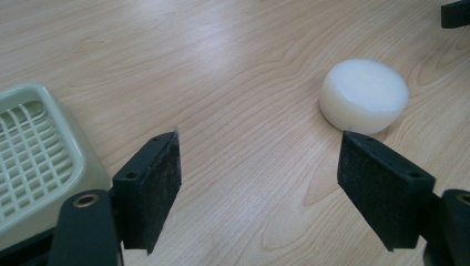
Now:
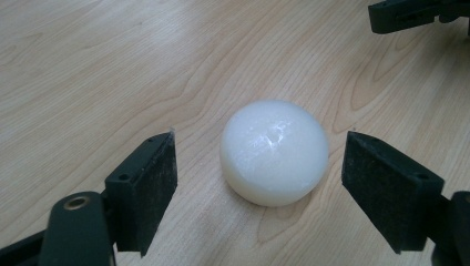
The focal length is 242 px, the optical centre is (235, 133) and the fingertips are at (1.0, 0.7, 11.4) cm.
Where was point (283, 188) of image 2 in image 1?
[376, 109]
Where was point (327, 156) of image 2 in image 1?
[407, 96]
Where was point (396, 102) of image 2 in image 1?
[457, 83]
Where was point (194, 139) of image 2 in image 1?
[294, 88]
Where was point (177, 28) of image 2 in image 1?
[275, 18]
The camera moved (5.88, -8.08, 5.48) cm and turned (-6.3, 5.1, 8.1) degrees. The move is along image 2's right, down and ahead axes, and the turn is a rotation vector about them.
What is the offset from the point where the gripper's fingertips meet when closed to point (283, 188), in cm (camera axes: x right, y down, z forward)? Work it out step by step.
Match in image 1: (376, 109)
Lens distortion: small
With the camera's turn undone = (376, 109) rotated by (6.3, -5.1, -8.1) degrees = (345, 66)
Shift in y = 66 - 188 = -122 px
Pixels from centre = 66 - 133 = -67 px
Depth = (focal length · move down - pixels from centre · move ahead) / shift = (242 · (-8.08) - (-67) · 5.48) / (-122) = (-1955.36 - (-367.16)) / (-122) = -1588.2 / (-122) = 13.0 cm
Right of the camera = (x - centre x) · depth / focal length = (283 - 235) · 13.0 / 242 = 2.6 cm
Down from the camera = (y - centre y) · depth / focal length = (188 - 133) · 13.0 / 242 = 3.0 cm
Offset = (right, down, depth) - fingertips = (2.6, 3.0, 13.0) - (1.0, 0.7, 11.4) = (1.6, 2.3, 1.6) cm
Would closing now pinch that exact spot? no
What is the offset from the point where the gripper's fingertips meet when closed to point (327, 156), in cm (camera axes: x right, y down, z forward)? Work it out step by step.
Match in image 1: (407, 96)
Lens distortion: small
With the camera's turn undone = (407, 96) rotated by (6.3, -5.1, -8.1) degrees = (372, 49)
Shift in y = 49 - 156 = -107 px
Pixels from centre = 49 - 133 = -84 px
Depth = (focal length · move down - pixels from centre · move ahead) / shift = (242 · (-8.08) - (-84) · 5.48) / (-107) = (-1955.36 - (-460.32)) / (-107) = -1495.04 / (-107) = 14.0 cm
Right of the camera = (x - centre x) · depth / focal length = (327 - 235) · 14.0 / 242 = 5.3 cm
Down from the camera = (y - centre y) · depth / focal length = (156 - 133) · 14.0 / 242 = 1.3 cm
Offset = (right, down, depth) - fingertips = (5.3, 1.3, 14.0) - (1.0, 0.7, 11.4) = (4.3, 0.6, 2.6) cm
Would closing now pinch that exact spot? no
